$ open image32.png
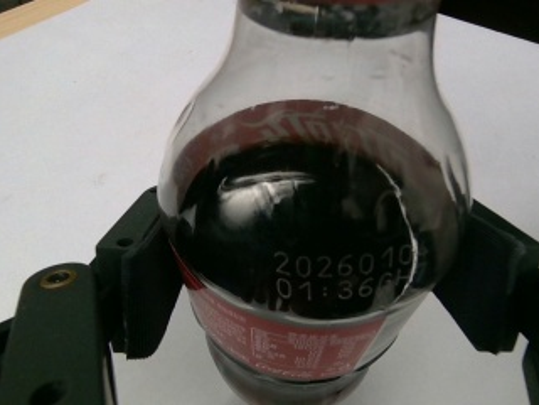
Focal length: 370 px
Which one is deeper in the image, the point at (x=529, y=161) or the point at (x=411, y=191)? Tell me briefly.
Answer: Farther: the point at (x=529, y=161)
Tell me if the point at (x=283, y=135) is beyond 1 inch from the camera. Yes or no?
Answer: Yes.
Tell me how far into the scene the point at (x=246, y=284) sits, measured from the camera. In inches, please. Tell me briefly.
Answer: I'd say 2.7 inches.
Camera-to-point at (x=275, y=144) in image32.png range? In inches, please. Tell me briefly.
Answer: Roughly 2.6 inches from the viewpoint.
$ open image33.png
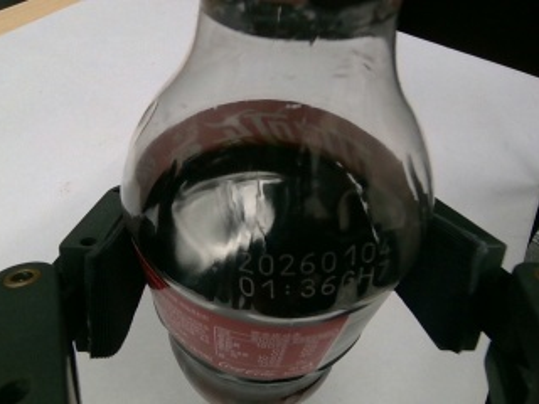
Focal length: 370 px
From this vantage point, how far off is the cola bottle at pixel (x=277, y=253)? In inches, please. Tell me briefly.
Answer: Roughly 2.5 inches.
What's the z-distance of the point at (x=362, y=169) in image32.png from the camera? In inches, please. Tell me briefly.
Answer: The point at (x=362, y=169) in image32.png sits about 2.5 inches away.
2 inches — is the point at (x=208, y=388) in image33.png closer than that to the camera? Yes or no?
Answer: No.
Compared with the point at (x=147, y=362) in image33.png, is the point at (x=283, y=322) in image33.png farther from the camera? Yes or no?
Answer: No.
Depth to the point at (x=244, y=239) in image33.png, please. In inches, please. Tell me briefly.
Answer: I'd estimate 2.5 inches.
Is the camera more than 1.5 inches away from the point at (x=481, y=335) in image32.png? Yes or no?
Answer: Yes.
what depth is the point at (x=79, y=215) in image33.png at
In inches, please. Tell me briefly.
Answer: Maybe 9.2 inches.
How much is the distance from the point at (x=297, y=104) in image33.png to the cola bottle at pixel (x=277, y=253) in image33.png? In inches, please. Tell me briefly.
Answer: ~1.0 inches
